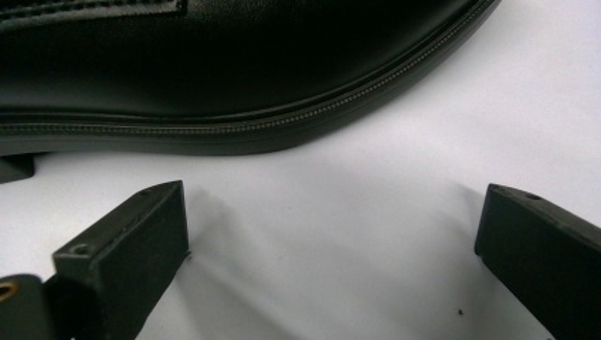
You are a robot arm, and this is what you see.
Input: Work out how far the black leather shoe @ (234, 72) is from the camera's viewpoint.
(A) 168 mm
(B) 111 mm
Output: B
Input: depth from camera for pixel (333, 214)
(A) 135 mm
(B) 40 mm
(C) 22 mm
(D) 73 mm
Output: A
Input: Going by depth from the camera, is pixel (342, 244) the nearer one relative to pixel (557, 85)?
(A) Yes
(B) No
Output: A
Input: Distance of pixel (265, 133) from camera < 78 mm?
(A) No
(B) Yes
Output: A
